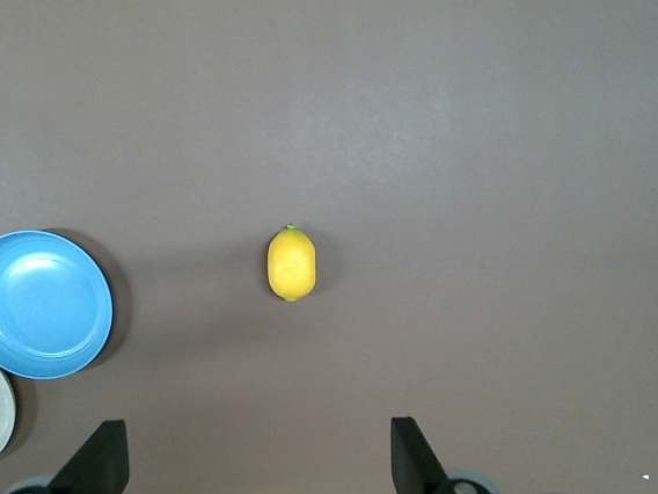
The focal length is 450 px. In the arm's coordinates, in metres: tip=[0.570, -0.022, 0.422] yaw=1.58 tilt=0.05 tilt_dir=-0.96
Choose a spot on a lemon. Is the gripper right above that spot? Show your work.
Lemon: pixel (291, 254)
Going straight down, the gripper lands at: (291, 267)
Error right in the picture ≈ 0.001 m
Error up in the picture ≈ 0.015 m
Picture right, in the arm's axes = (cos(yaw), sin(yaw)) = (cos(1.58), sin(1.58)) = (-0.009, 1.000)
Picture up, in the arm's axes = (-sin(yaw), cos(yaw)) = (-1.000, -0.009)
Move = error right × picture right + error up × picture up = 0.001 × (-0.009, 1.000) + 0.015 × (-1.000, -0.009) = (-0.015, 0.001) m
New position = tip + move = (0.570, -0.022) + (-0.015, 0.001) = (0.555, -0.021) m
Distance to move = √((-0.015)² + 0.001²) = 0.015 m
Lined up (within 0.02 m)? 0.015 < 0.02, so yes
